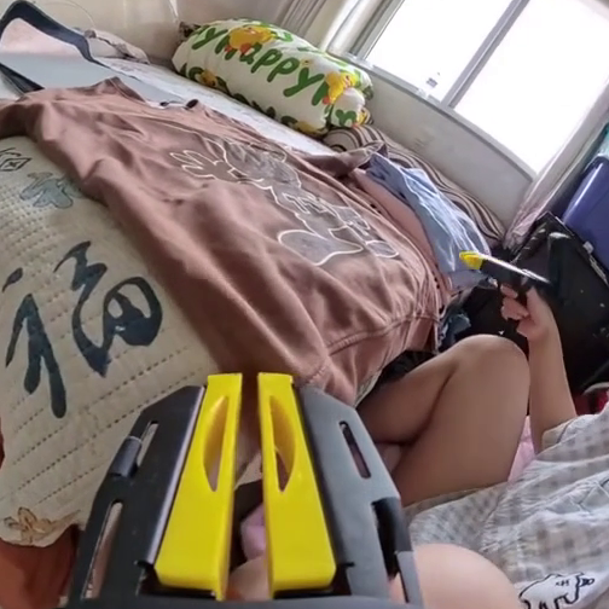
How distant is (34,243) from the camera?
0.619 ft

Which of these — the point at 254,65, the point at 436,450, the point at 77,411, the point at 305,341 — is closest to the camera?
the point at 77,411

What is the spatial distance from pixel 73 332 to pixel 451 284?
821 millimetres

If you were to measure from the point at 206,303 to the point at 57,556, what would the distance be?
0.25 m

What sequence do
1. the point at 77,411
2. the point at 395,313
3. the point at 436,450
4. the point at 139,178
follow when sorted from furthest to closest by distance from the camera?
the point at 436,450 > the point at 395,313 > the point at 139,178 > the point at 77,411

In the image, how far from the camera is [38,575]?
0.15 m

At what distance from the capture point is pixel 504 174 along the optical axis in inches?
68.61

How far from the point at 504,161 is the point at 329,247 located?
1.93m

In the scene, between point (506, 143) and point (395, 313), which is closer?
point (395, 313)

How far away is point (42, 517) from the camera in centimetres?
13.7

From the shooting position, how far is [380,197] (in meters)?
0.85

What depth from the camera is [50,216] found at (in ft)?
0.69

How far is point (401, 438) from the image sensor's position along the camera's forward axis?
62.2 centimetres

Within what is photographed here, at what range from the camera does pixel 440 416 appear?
1.747 ft

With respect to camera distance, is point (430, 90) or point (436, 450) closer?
point (436, 450)

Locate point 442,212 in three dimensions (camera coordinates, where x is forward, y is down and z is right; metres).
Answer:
(0.863, -0.250, 0.366)

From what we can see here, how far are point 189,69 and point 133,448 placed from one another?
221.1cm

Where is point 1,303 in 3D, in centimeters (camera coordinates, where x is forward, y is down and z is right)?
(16.7, -1.0, -19.7)

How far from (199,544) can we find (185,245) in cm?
19.7

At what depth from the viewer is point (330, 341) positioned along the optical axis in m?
0.26

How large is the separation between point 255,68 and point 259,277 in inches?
73.22

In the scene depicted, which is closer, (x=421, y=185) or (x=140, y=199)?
(x=140, y=199)

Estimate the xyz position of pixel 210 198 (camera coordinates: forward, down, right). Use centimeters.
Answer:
(30.6, -10.1, -8.4)
